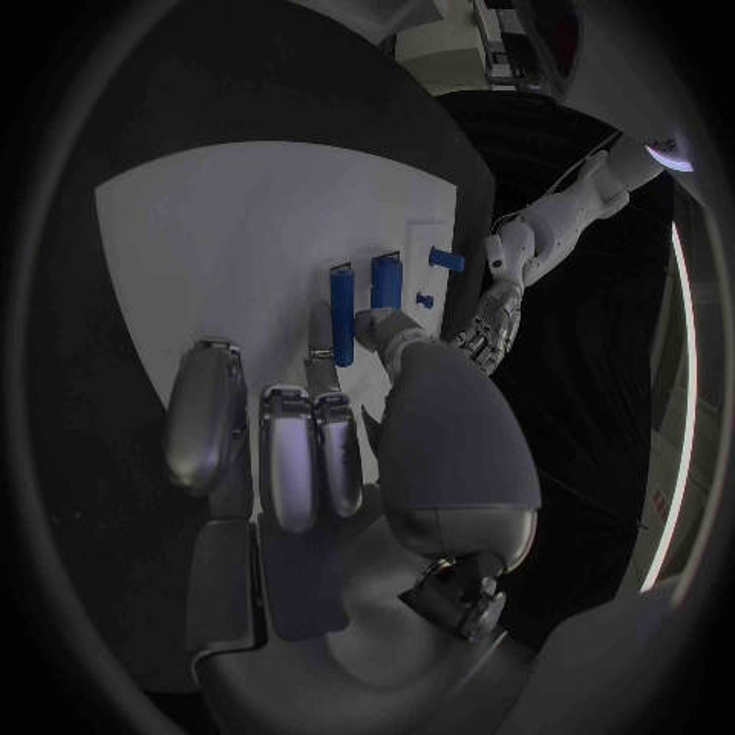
<question>Is pixel 285,215 farther from the camera than pixel 495,166, or is it the other way around? Tell me briefly.</question>
<answer>Comparing pixel 495,166 and pixel 285,215, the more distant object is pixel 495,166.</answer>
<question>From the viewpoint of this shot, is pixel 189,331 under 4 centimeters away?</question>
<answer>nope</answer>
<question>If I'm looking through this camera, how far away is pixel 261,313? No need to be exact. Tell me briefly.</question>
<answer>Along the camera's viewing axis, pixel 261,313 is 11 centimeters out.</answer>
